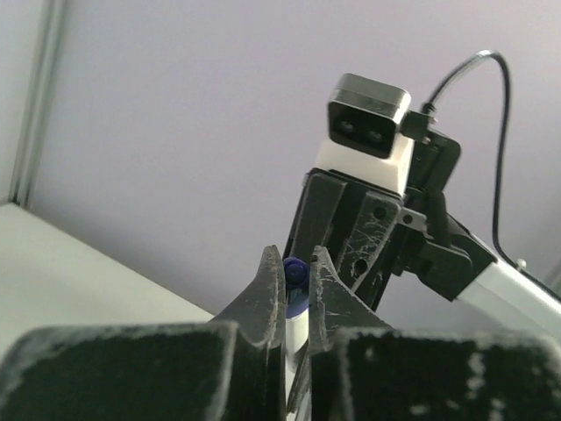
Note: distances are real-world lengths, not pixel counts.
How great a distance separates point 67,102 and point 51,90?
1.42 inches

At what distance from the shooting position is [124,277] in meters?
0.76

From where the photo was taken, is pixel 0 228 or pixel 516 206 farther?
pixel 0 228

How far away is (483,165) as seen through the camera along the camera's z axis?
24.39 inches

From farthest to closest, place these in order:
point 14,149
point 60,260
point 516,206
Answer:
point 14,149, point 60,260, point 516,206

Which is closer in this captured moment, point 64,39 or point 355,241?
point 355,241

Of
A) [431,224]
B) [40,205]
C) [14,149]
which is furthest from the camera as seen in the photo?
[40,205]

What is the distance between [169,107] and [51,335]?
29.34 inches

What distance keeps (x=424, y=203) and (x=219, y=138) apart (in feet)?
1.62

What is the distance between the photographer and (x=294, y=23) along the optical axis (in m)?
0.63

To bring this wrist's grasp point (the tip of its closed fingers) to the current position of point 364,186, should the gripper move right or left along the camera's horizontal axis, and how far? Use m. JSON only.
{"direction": "right", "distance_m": 0.042}

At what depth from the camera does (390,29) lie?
0.60 meters

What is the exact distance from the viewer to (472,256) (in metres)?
0.32

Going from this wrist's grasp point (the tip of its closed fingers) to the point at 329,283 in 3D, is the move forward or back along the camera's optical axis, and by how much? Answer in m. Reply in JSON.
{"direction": "back", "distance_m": 0.045}

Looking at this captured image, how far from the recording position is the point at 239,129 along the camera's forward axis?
706mm

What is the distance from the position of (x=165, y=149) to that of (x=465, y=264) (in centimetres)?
61.3

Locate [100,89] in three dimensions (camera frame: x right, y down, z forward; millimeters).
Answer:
(-348, -234, 751)

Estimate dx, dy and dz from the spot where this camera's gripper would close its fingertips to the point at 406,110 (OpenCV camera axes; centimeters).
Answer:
(6.2, -7.3, 5.5)

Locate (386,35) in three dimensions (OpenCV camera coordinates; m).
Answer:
(0.172, -0.284, 0.601)

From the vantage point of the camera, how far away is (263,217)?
2.443 feet

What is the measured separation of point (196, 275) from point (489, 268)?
0.62 m

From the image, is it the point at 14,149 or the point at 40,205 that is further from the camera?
the point at 40,205

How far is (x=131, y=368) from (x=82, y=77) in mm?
852

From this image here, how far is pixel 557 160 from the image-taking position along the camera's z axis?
1.934ft

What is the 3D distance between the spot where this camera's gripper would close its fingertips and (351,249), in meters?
0.07

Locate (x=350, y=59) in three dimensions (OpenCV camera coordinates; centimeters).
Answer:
(11.8, -25.4, 62.5)

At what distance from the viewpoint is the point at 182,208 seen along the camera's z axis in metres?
0.78
